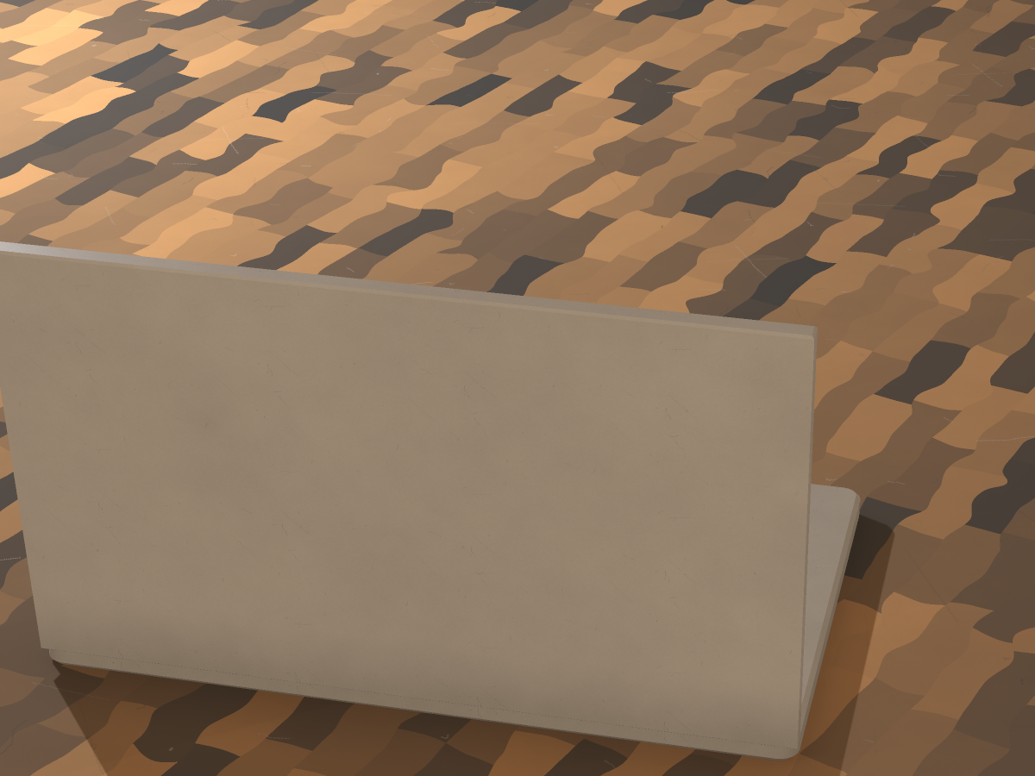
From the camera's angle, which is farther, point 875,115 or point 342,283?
point 875,115

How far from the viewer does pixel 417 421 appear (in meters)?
1.040

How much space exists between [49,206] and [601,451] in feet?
2.103

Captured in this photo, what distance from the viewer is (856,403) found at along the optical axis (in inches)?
54.09

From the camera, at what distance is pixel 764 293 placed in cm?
148.9

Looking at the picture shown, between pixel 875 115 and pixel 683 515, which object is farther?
pixel 875 115

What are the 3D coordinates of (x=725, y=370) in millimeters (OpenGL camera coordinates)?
(73, 6, -997)

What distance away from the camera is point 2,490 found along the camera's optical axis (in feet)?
4.224

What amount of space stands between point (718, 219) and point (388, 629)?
0.537m

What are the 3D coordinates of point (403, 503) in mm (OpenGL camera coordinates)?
(-43, -43, -1064)

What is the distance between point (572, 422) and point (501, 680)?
131 mm

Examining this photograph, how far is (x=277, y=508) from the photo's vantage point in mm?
1079

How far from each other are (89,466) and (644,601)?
8.64 inches

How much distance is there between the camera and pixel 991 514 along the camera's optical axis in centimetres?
127.6

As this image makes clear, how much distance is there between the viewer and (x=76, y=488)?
1097 millimetres

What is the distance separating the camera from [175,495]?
3.567 feet

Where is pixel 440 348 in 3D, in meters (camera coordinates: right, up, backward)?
(-0.028, 0.014, -1.019)

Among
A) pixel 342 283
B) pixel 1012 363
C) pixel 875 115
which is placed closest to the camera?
pixel 342 283

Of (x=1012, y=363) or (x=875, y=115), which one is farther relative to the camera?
(x=875, y=115)

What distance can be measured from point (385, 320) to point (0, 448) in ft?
1.202

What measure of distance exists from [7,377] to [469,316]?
7.43 inches

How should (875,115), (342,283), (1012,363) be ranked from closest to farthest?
(342,283) < (1012,363) < (875,115)

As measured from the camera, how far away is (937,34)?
1.860m
